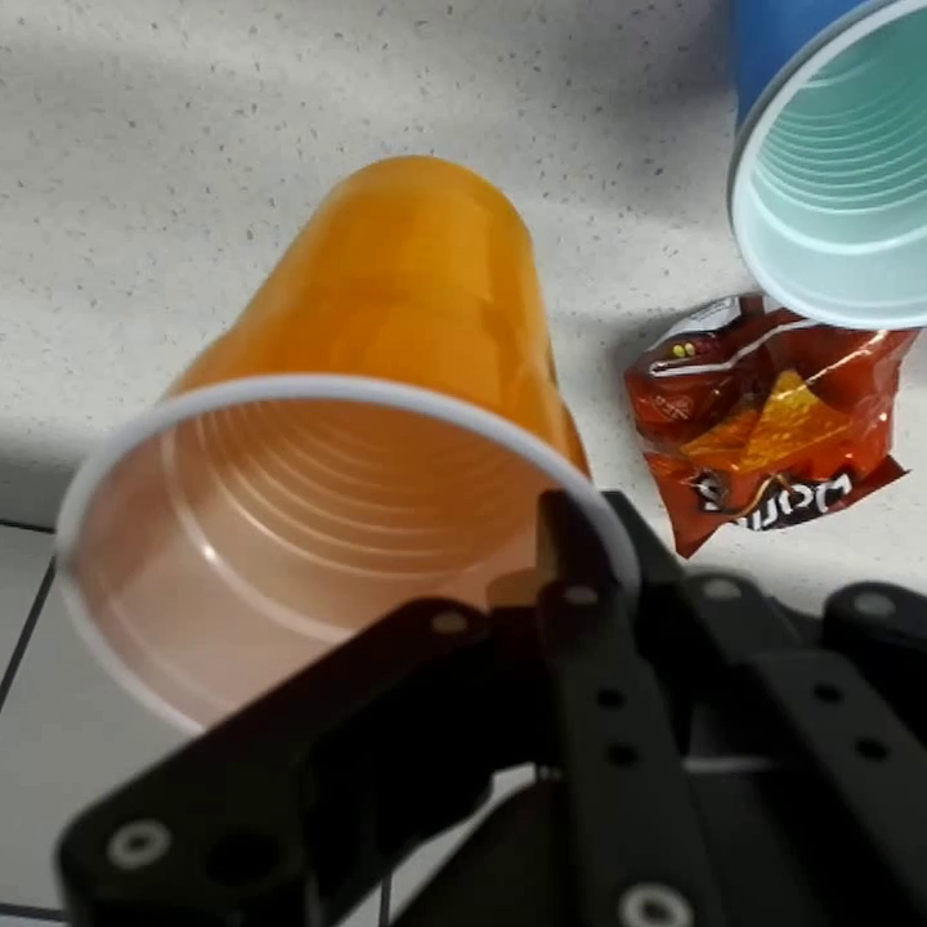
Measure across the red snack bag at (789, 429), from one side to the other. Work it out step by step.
Real size ≈ 10.0 cm
Opposite edges: (750, 294), (815, 515)
Size in pixels = √((815 − 750)² + (515 − 294)²) = 230 px
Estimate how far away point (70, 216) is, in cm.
39.3
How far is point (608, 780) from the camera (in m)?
0.085
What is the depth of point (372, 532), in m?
0.193
